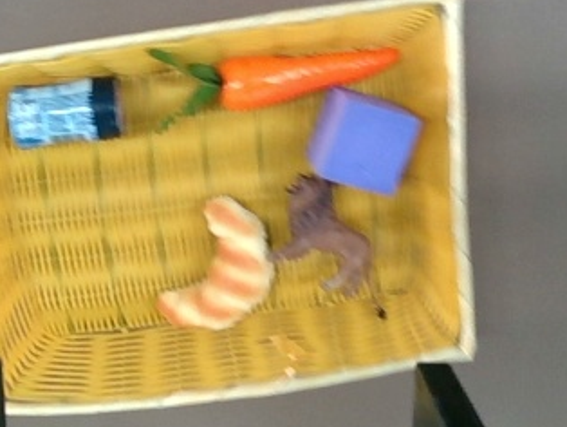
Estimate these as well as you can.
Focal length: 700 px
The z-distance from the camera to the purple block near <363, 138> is 512 mm.
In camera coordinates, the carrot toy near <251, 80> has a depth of 525 mm.
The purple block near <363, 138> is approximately 72 mm in width.
